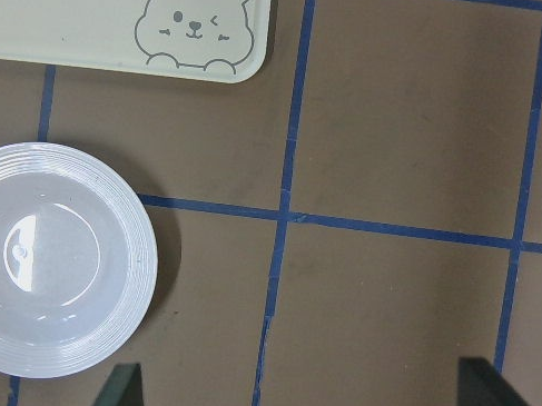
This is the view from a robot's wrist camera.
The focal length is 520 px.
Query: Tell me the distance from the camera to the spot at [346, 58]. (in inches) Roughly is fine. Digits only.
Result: 20
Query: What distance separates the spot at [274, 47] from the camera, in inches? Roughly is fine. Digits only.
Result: 20
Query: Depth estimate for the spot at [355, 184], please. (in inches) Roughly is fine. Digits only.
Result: 20
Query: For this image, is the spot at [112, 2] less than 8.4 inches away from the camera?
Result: no
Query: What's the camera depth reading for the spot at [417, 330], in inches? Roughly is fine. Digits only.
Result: 21
